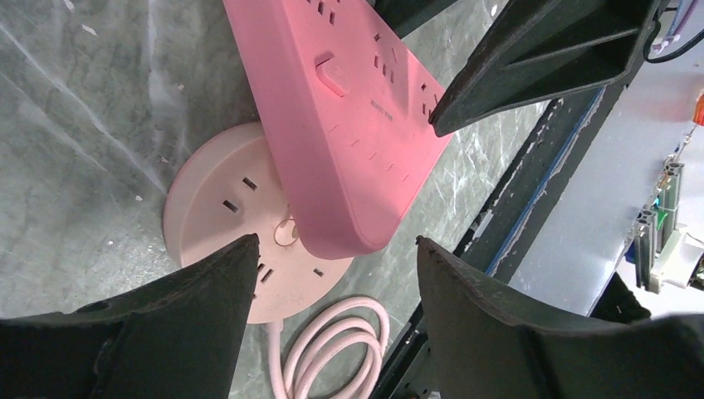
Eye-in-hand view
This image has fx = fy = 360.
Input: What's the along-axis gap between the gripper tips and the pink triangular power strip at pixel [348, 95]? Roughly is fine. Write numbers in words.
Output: Four centimetres.
